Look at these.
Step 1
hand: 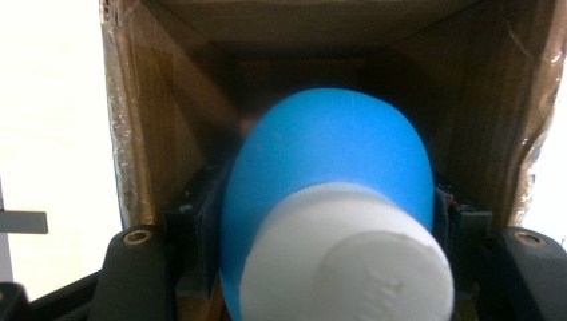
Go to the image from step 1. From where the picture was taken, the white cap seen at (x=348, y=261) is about 4.7 centimeters away.
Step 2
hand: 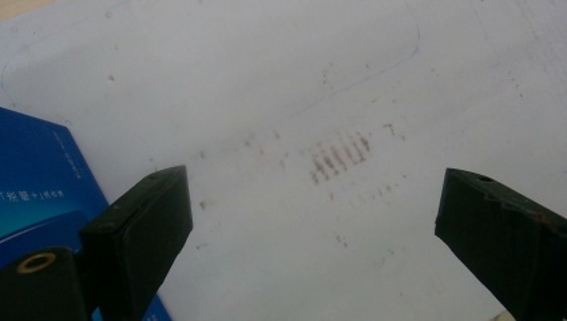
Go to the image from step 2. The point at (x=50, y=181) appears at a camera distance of 21.8 centimeters.
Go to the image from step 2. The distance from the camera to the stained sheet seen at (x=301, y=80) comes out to 31.0 centimeters.
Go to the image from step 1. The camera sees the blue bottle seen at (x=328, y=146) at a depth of 6.8 centimeters.
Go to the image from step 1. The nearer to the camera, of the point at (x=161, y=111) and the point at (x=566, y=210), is the point at (x=161, y=111).
